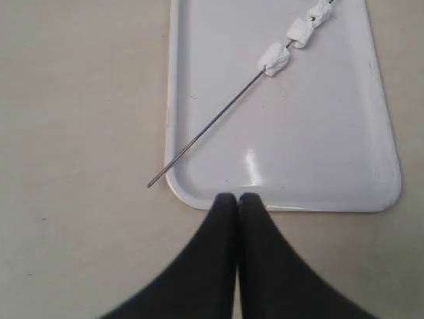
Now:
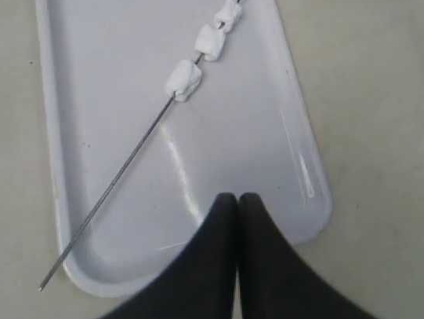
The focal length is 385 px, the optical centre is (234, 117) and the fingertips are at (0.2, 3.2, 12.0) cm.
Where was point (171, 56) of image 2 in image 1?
[265, 40]
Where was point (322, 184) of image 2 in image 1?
[394, 166]
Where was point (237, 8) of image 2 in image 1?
[327, 6]
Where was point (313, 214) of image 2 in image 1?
[381, 191]
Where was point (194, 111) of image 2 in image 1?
[280, 87]
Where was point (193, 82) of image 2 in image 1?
[281, 61]
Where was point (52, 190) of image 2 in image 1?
[165, 121]
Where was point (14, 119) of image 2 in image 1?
[146, 71]
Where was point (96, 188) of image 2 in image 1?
[195, 128]
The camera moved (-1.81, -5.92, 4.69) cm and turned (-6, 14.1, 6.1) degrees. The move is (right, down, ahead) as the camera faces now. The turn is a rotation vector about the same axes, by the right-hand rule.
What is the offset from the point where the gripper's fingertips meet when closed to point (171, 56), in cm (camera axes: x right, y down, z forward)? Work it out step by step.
In image 1: (265, 40)
Lens distortion: small
Corrected for the turn = (265, 40) rotated by (6, -14.1, -6.1) degrees = (158, -2)
Shift in y = -2 - 56 = -58 px
Pixels from centre = -2 - 117 = -119 px
Depth = (focal length × move down - pixels from centre × move ahead) / shift = (385 × (-5.92) - (-119) × 4.69) / (-58) = (-2279.2 - (-558.11)) / (-58) = -1721.09 / (-58) = 29.7 cm
Right of the camera = (x - centre x) × depth / focal length = (171 - 234) × 29.7 / 385 = -4.9 cm
Down from the camera = (y - centre y) × depth / focal length = (56 - 117) × 29.7 / 385 = -4.7 cm
From the fingertips = (right, down, depth) - fingertips = (-4.9, -4.7, 29.7) - (0.2, 3.2, 12.0) = (-5.1, -7.9, 17.7) cm
Would the fingertips close on that exact spot? no
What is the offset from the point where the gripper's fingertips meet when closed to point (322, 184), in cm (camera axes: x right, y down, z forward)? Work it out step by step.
In image 1: (394, 166)
Lens distortion: small
Corrected for the turn = (394, 166) rotated by (6, -14.1, -6.1) degrees = (293, 112)
Shift in y = 112 - 184 = -72 px
Pixels from centre = 112 - 117 = -5 px
Depth = (focal length × move down - pixels from centre × move ahead) / shift = (385 × (-5.92) - (-5) × 4.69) / (-72) = (-2279.2 - (-23.45)) / (-72) = -2255.75 / (-72) = 31.3 cm
Right of the camera = (x - centre x) × depth / focal length = (322 - 234) × 31.3 / 385 = 7.2 cm
Down from the camera = (y - centre y) × depth / focal length = (184 - 117) × 31.3 / 385 = 5.4 cm
From the fingertips = (right, down, depth) - fingertips = (7.2, 5.4, 31.3) - (0.2, 3.2, 12.0) = (7.0, 2.2, 19.3) cm
Would the fingertips close on that exact spot? no
